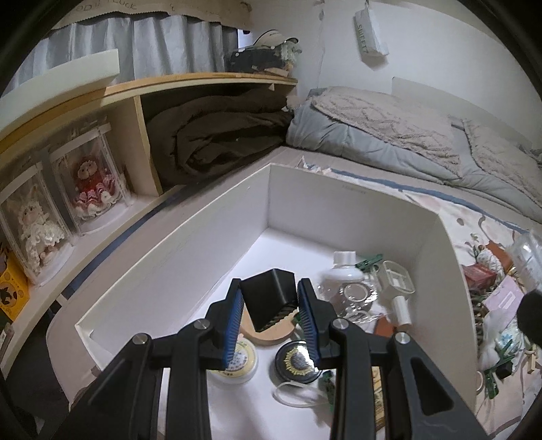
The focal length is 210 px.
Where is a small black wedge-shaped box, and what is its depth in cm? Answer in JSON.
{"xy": [270, 293], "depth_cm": 10.4}
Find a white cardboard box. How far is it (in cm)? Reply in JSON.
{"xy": [309, 216], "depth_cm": 31.4}
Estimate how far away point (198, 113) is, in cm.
38.8
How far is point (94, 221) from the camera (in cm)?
35.0
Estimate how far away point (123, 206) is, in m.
0.403
